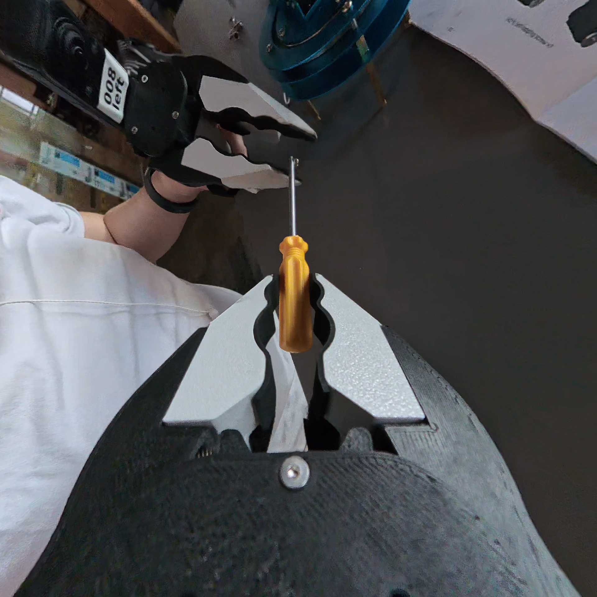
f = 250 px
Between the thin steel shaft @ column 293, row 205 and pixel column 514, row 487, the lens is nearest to pixel column 514, row 487.
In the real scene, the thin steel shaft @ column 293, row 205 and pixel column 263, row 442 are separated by two hundred twenty-nine millimetres, point to point.
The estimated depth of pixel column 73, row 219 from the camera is three hundred twenty-six millimetres.
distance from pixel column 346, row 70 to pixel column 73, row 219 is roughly three hundred sixty-four millimetres
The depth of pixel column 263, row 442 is two hundred fifty-six millimetres.
